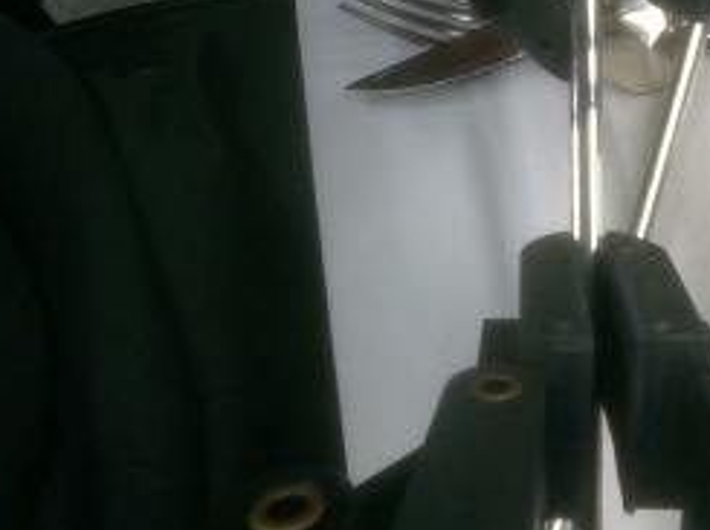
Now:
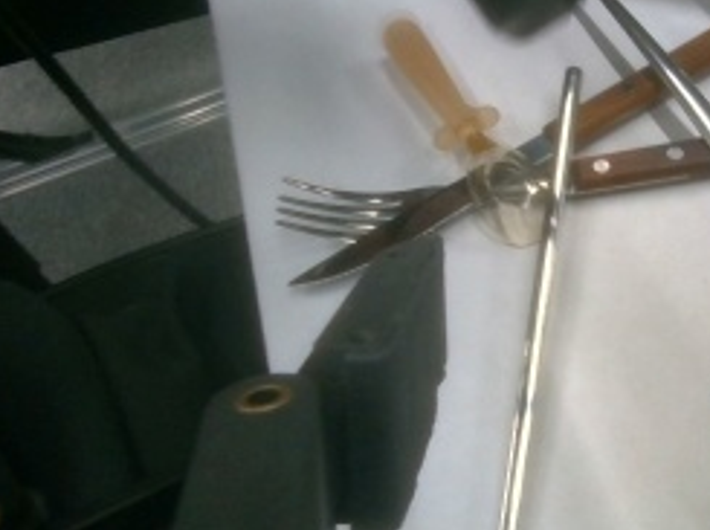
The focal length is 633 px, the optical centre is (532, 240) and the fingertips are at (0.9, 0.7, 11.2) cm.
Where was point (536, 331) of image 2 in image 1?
[646, 205]
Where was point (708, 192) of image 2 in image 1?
out of view
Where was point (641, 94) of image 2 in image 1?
out of view
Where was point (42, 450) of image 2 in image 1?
[49, 228]
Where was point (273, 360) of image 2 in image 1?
[322, 180]
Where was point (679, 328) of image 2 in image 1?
out of view
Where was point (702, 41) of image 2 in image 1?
out of view
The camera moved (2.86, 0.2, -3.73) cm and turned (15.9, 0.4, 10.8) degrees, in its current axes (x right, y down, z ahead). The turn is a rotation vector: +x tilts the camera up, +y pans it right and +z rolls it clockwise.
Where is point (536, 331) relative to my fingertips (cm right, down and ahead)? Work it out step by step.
In image 1: (646, 205)
Lens distortion: small
With the camera's turn undone = (646, 205) rotated by (-15.9, -0.4, -10.8) degrees = (652, 361)
Disparity in x = 652 - 536 = 116 px
Pixels from centre = 652 - 532 = 120 px
Depth = (focal length × move right - pixels from centre × move ahead) / disparity = (633 × 2.86 - 120 × (-3.73)) / 116 = (1810.38 - (-447.6)) / 116 = 2257.98 / 116 = 19.5 cm
Right of the camera = (x - centre x) × depth / focal length = (536 - 532) × 19.5 / 633 = 0.1 cm
Down from the camera = (y - centre y) × depth / focal length = (331 - 240) × 19.5 / 633 = 2.8 cm
Offset = (right, down, depth) - fingertips = (0.1, 2.8, 19.5) - (0.9, 0.7, 11.2) = (-0.8, 2.1, 8.3) cm
Is that point where the fingertips would close? no
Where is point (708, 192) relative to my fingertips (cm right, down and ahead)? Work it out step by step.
In image 1: out of view, so can't triangulate
Depth by eye ≈ 22.7 cm
Right of the camera = (x - centre x) × depth / focal length = (708 - 532) × 22.7 / 633 = 6.3 cm
Down from the camera = (y - centre y) × depth / focal length = (192 - 240) × 22.7 / 633 = -1.7 cm
Offset = (right, down, depth) - fingertips = (6.3, -1.7, 22.7) - (0.9, 0.7, 11.2) = (5.4, -2.4, 11.5) cm
Is that point where the fingertips would close? no
